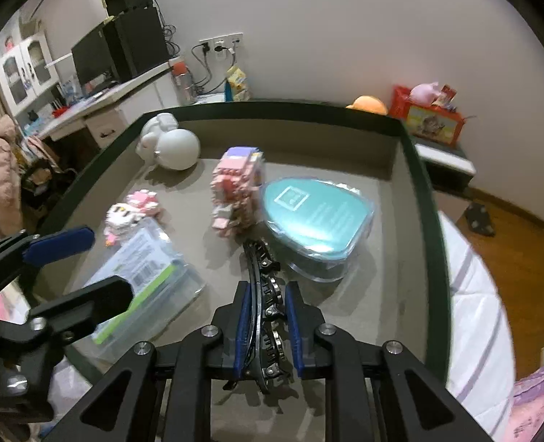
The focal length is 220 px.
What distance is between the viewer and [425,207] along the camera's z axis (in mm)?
106

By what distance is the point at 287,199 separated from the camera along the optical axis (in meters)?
0.135

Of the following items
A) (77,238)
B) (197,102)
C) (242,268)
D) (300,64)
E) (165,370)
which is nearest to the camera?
(165,370)

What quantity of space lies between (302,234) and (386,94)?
3.743ft

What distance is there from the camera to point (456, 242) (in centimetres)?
13.9

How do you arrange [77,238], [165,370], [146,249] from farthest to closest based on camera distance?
[146,249] → [77,238] → [165,370]

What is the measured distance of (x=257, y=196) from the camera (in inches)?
5.54

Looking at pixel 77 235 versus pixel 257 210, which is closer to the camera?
pixel 77 235

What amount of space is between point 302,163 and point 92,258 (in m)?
0.222

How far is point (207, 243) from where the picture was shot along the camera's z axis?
159 mm

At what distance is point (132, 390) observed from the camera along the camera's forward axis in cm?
4.1

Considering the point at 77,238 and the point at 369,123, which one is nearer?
the point at 77,238

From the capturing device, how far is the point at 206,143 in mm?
225

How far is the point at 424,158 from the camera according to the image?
70.5 centimetres

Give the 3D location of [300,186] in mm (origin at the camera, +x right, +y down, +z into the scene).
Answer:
(18, -22, 141)

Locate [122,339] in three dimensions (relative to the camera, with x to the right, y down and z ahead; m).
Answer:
(-0.086, 0.067, 0.093)

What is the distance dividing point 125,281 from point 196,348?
44mm

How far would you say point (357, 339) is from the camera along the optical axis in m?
0.110

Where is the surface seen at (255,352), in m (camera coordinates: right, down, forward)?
(-0.007, 0.061, 0.090)

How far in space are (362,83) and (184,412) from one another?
1.205 meters

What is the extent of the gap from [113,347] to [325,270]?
135 millimetres

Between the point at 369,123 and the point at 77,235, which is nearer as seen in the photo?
the point at 77,235

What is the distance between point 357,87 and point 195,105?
3.346ft
